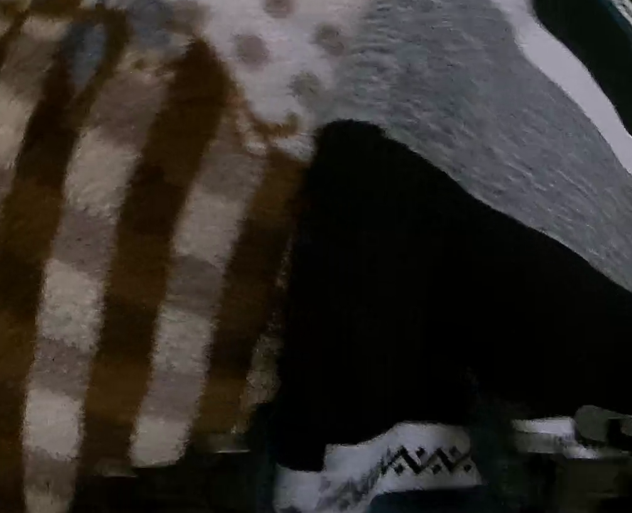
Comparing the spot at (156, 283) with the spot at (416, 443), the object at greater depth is the spot at (416, 443).
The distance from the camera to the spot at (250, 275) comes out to 0.088 metres.
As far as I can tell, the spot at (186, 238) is 0.081 metres from the camera.
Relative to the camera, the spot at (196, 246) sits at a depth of 0.082 metres.
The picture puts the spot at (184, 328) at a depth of 0.082 metres.
